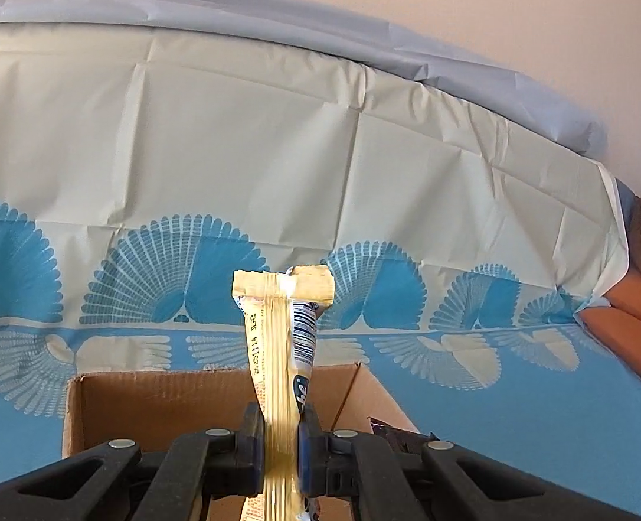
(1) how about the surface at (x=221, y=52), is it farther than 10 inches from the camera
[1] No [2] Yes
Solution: [2]
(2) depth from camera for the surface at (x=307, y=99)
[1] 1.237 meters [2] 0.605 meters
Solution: [2]
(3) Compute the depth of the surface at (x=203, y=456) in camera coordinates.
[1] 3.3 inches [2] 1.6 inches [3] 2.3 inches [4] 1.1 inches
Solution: [1]
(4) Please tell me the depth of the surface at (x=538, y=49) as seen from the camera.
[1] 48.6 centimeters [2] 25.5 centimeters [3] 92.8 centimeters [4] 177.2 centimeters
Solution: [3]
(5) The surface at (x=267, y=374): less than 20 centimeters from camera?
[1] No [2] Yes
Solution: [2]
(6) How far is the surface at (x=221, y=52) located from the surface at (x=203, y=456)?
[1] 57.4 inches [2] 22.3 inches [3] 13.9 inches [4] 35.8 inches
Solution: [2]
